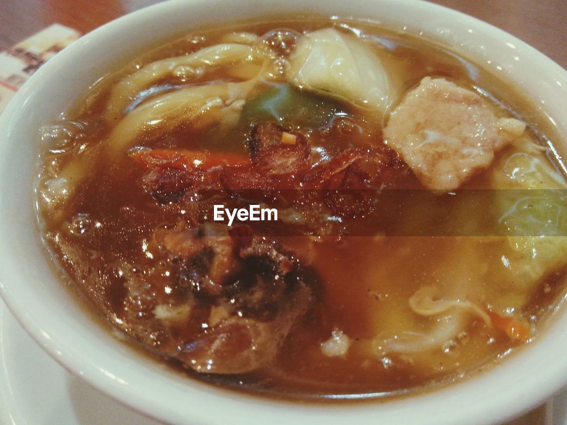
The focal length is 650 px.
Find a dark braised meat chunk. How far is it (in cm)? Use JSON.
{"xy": [236, 296], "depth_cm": 18.3}
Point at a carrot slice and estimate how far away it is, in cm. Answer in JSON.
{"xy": [185, 159], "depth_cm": 21.3}
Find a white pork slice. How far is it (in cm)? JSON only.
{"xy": [446, 133], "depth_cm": 21.9}
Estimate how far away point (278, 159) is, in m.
0.207
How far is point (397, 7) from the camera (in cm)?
25.9
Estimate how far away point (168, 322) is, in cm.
18.0
